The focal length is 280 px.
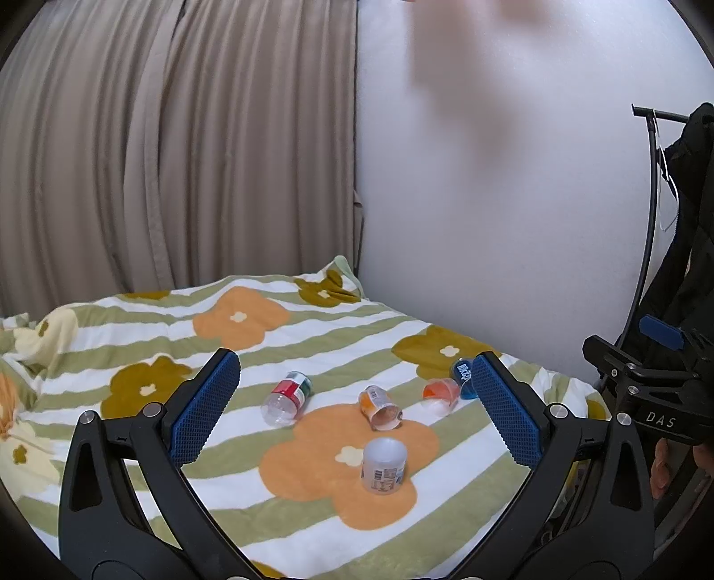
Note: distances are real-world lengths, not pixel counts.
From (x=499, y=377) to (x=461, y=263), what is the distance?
35.34 inches

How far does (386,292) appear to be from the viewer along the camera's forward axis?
4.114ft

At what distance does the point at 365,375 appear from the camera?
0.624 metres

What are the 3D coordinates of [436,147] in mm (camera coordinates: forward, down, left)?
(912, -494, -295)

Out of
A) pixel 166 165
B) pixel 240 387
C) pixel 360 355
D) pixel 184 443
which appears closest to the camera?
pixel 184 443

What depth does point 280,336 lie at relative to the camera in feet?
2.461

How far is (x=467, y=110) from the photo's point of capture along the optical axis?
2.543ft

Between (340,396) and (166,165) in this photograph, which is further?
(166,165)

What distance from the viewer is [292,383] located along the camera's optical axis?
20.16 inches

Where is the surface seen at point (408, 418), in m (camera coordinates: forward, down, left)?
(0.478, 0.267, -0.098)

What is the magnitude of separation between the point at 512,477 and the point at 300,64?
164.5 centimetres

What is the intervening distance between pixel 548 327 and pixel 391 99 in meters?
1.098

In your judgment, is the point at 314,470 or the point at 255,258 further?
the point at 255,258

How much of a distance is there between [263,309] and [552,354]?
0.933 m

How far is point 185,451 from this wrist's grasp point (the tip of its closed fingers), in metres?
0.090

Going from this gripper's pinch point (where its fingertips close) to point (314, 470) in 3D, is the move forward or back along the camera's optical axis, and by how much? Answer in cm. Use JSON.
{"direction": "forward", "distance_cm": 22.3}

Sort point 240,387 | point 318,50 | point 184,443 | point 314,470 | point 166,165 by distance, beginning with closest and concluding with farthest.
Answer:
point 184,443
point 314,470
point 240,387
point 166,165
point 318,50

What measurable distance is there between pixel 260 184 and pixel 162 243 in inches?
19.28

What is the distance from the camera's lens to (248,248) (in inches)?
43.74

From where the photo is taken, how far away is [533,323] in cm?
73.3

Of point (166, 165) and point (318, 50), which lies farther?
point (318, 50)

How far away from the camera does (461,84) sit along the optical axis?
759 mm

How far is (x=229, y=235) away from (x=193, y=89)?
2.278ft

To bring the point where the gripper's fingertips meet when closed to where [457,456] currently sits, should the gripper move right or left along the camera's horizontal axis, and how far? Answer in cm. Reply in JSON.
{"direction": "right", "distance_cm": 16.7}

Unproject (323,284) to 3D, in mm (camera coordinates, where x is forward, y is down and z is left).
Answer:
(1093, 17, 134)

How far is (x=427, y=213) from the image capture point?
100.6 centimetres

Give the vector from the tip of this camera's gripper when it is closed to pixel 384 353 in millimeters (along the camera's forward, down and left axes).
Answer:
(581, 160, -73)
